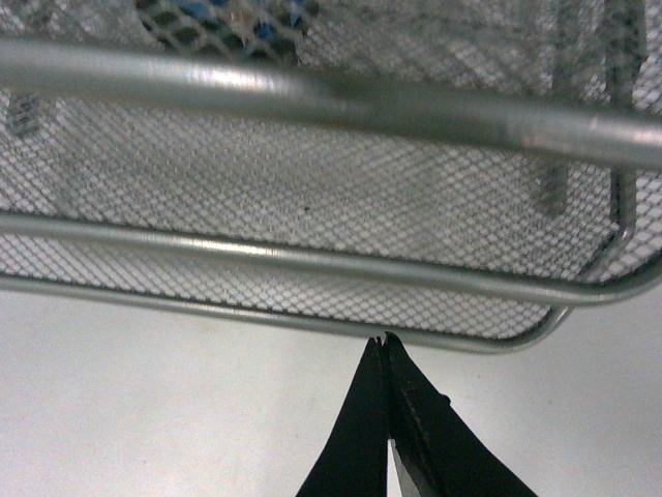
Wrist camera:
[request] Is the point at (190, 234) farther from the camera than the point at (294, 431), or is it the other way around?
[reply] The point at (190, 234).
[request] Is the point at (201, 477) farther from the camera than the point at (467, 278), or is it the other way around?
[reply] The point at (201, 477).
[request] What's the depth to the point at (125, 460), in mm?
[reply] 185 millimeters.
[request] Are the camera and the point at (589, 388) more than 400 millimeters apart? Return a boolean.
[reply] False
